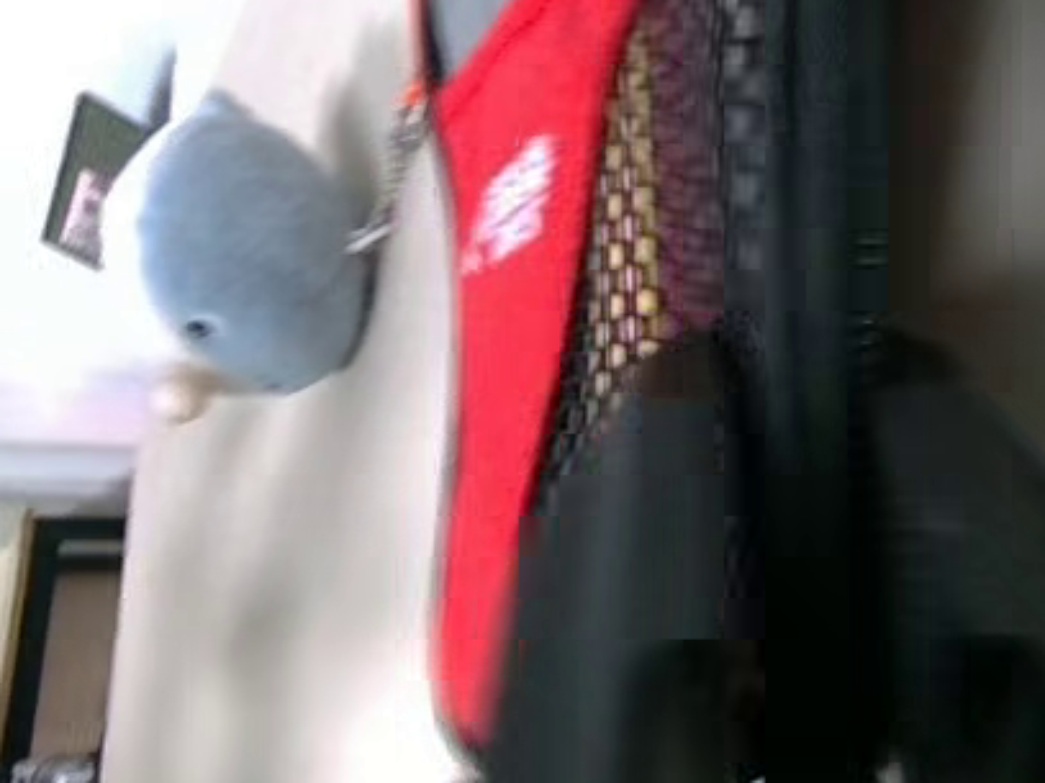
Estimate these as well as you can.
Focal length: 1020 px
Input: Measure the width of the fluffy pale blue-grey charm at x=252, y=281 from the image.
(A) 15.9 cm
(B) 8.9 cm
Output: (B) 8.9 cm
